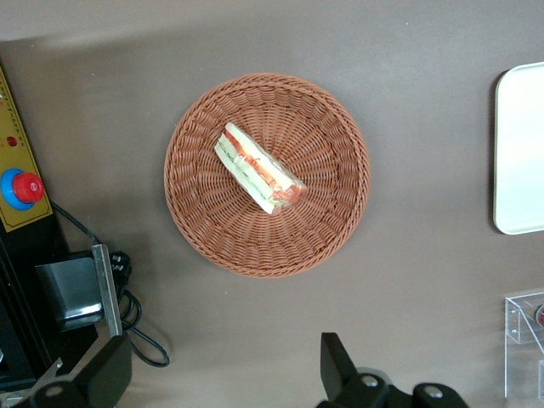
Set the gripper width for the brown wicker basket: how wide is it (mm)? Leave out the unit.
292
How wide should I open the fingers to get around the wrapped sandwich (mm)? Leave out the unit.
53
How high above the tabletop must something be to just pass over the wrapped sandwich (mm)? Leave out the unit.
130
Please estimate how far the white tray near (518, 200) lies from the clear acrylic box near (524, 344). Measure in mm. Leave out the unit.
286
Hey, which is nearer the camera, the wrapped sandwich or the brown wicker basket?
wrapped sandwich
